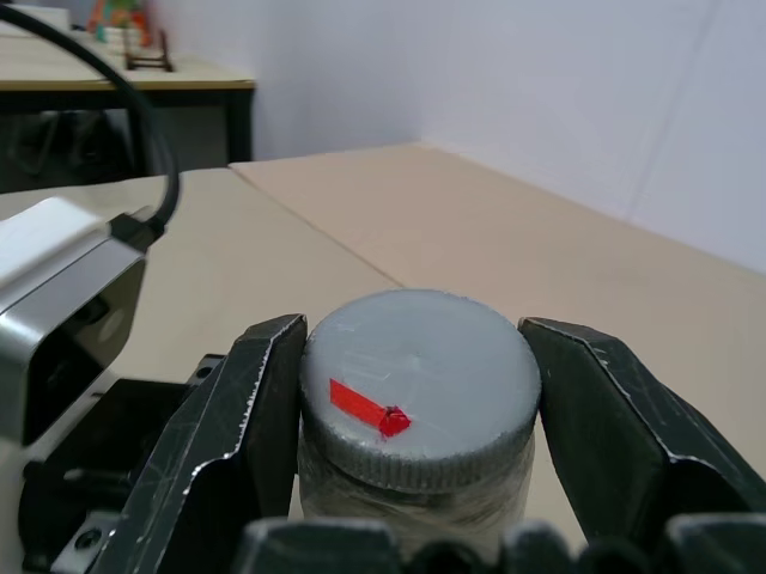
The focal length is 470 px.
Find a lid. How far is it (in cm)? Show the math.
Pixel: (419, 371)
Edges: (302, 391), (539, 391)
Size in pixels = 539 - 302 = 237 px
Physical size ≈ 4.3 cm
Distance = focal length * physical size / size in pixels = 470 * 4.3 / 237 = 8.5 cm
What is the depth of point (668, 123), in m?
0.58
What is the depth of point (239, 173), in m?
0.66
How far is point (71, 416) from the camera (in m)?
0.13
